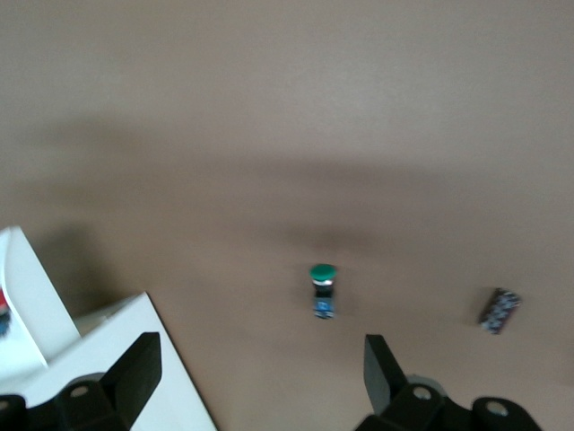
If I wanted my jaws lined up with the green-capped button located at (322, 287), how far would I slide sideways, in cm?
Right: 6.3 cm
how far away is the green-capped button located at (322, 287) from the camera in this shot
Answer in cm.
Around 51.8 cm
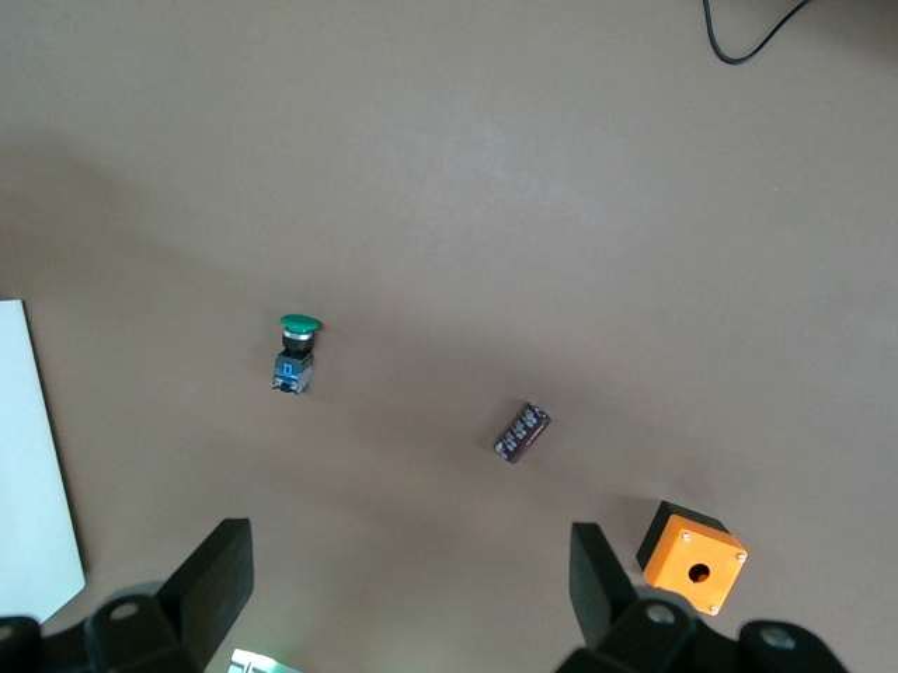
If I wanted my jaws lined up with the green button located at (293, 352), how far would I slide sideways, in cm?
Left: 15.0 cm
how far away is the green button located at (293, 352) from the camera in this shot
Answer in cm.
Around 56.4 cm
